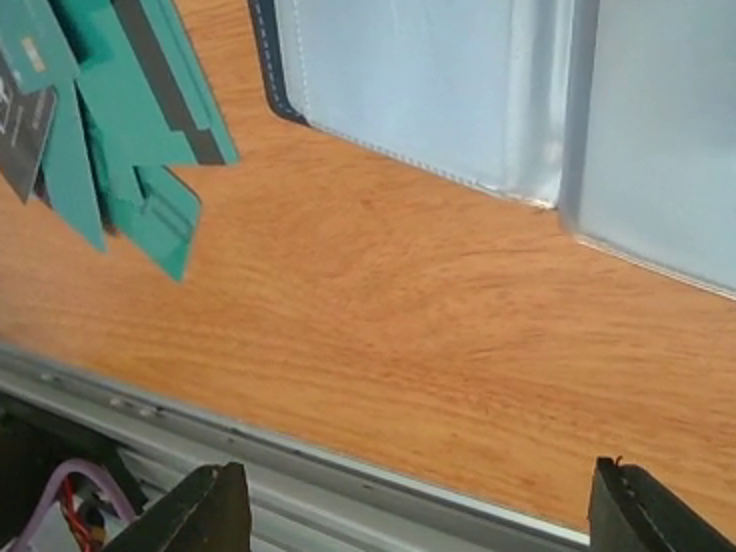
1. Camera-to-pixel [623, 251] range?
About 0.144 m.
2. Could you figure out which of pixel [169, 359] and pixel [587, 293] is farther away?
Pixel [169, 359].
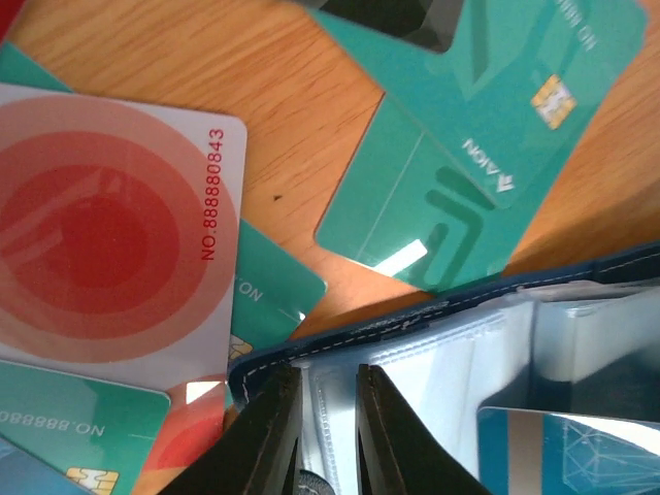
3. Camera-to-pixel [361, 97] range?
About 0.086 m.
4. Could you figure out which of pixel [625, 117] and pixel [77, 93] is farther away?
Pixel [625, 117].
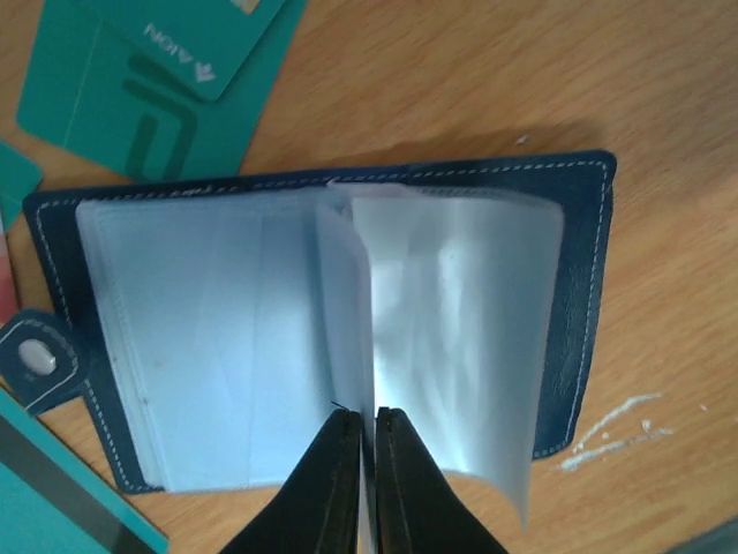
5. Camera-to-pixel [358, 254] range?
About 0.123 m.
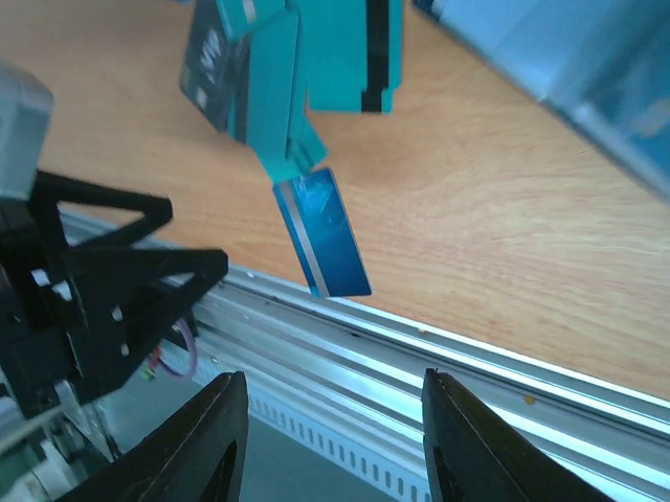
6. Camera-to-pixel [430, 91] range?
About 0.192 m.
